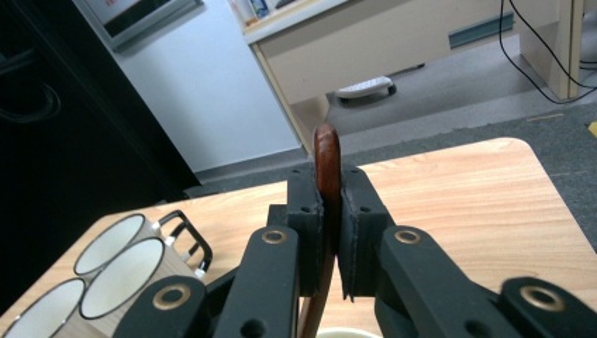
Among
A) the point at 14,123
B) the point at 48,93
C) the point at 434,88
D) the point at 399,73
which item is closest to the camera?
the point at 14,123

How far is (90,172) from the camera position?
150.0 cm

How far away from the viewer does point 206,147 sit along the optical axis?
1.89 m

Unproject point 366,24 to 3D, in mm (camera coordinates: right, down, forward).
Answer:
(283, -588, 1243)

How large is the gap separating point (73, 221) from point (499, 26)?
1.97 meters

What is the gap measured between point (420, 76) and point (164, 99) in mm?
1537

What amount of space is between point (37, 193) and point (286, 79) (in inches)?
47.52

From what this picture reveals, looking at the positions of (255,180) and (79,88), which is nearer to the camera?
(79,88)

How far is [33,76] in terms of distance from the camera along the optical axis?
1.34m

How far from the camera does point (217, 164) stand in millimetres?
1955

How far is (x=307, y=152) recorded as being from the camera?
1730mm

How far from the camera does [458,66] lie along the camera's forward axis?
178.1 centimetres

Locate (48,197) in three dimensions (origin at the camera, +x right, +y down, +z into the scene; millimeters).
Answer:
(-1096, 128, 1335)

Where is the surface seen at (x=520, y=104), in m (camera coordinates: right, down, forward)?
(0.964, -0.276, 1.312)

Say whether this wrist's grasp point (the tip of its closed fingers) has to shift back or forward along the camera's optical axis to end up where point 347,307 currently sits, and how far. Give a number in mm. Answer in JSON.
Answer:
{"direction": "forward", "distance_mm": 153}

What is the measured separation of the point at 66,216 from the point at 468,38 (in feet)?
6.15

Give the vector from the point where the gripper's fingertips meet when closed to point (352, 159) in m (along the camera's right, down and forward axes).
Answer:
(0.264, -0.050, 1.402)

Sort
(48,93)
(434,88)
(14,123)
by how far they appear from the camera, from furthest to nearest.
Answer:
(434,88)
(48,93)
(14,123)

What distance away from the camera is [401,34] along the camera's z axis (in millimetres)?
1234

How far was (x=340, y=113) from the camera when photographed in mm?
1974

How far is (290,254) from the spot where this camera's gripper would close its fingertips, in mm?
51

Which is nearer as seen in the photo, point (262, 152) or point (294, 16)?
point (294, 16)

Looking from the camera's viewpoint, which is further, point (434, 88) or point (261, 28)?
point (434, 88)

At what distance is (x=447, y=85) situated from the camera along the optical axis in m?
1.68

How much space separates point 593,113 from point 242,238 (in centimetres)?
138.6

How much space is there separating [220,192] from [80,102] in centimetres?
83.5

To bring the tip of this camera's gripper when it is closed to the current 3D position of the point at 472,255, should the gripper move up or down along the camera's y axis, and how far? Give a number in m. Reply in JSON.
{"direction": "down", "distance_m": 0.066}
